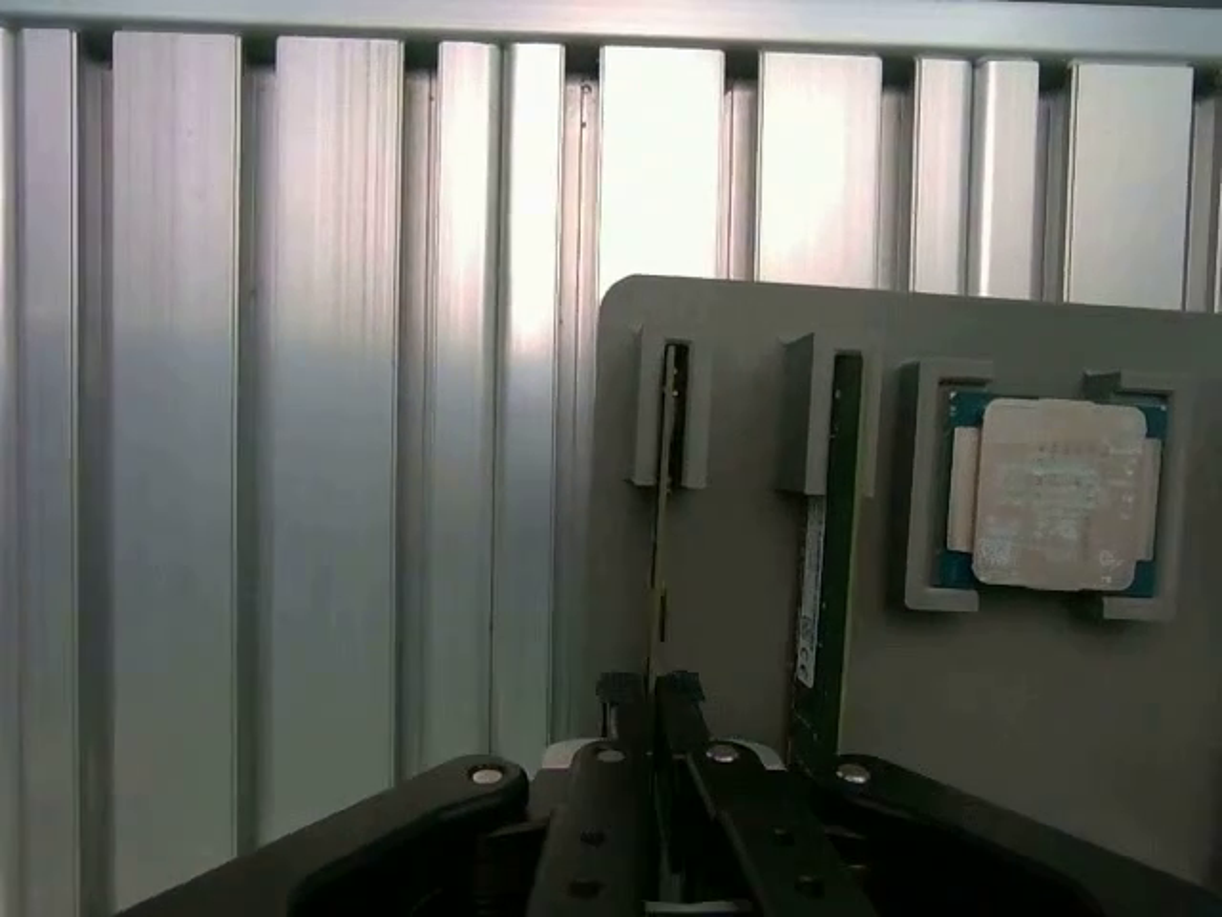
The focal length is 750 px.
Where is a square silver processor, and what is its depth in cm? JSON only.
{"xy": [1054, 493], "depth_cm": 17.0}
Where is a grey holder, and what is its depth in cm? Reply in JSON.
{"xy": [745, 595], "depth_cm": 18.2}
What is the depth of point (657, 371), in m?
0.159
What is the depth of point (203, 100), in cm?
18.5
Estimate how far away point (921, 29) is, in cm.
18.8
